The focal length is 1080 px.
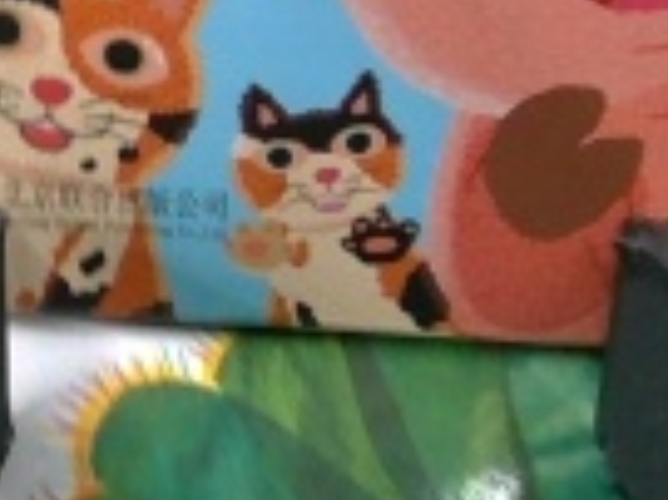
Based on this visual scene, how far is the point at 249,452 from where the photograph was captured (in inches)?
4.16

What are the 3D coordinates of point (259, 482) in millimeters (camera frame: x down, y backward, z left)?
(22, -104, 7)

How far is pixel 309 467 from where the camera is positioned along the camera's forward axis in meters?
0.11

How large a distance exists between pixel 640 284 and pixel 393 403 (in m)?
0.03

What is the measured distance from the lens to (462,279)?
0.309ft

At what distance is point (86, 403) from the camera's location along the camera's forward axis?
10.6 centimetres

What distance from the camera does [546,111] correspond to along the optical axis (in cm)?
8.6

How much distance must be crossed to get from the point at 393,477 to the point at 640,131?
0.04 meters

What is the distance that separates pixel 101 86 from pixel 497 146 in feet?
0.10

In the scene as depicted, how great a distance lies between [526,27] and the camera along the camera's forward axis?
0.08 meters

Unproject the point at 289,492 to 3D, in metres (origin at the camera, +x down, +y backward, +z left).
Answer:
(0.023, -0.104, 0.005)

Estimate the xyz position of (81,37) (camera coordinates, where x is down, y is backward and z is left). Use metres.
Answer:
(-0.016, -0.081, 0.019)

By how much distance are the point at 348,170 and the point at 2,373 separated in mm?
34

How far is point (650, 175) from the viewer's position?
89 mm

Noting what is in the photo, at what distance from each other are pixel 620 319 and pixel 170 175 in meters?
0.04

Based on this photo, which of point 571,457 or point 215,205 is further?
point 571,457

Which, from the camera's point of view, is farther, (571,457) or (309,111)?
(571,457)

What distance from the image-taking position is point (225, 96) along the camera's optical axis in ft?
0.27

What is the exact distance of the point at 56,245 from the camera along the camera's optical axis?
90 mm

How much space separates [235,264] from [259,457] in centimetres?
2.3
